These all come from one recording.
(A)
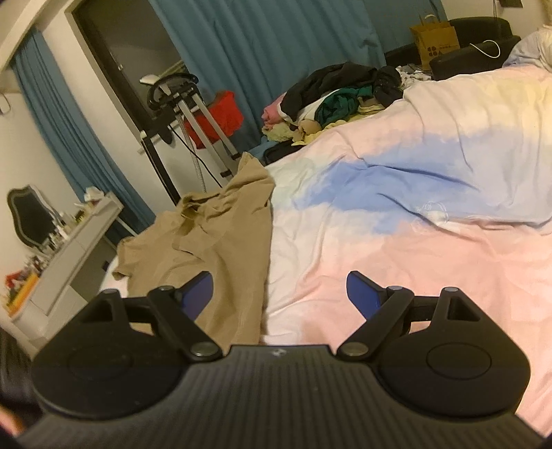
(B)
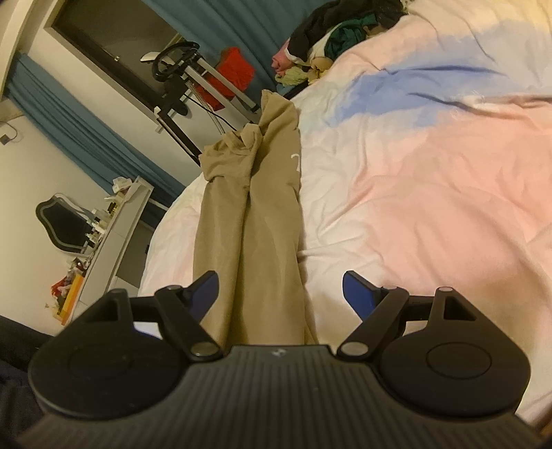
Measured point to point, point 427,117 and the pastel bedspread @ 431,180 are 10.5 cm apart.
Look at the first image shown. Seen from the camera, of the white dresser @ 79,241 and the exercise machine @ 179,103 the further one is the white dresser.
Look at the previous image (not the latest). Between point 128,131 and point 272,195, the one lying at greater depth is point 128,131.
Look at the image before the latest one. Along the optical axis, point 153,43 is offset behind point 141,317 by 126.6 cm.
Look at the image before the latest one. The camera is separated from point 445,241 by 25.3 cm.
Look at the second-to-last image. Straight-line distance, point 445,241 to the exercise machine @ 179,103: 106.9 cm.
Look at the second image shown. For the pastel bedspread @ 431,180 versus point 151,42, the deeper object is point 151,42.
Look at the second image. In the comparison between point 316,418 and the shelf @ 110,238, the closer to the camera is point 316,418.
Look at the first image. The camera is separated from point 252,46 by 128.0 cm.
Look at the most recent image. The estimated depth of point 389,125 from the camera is 31.0 cm.
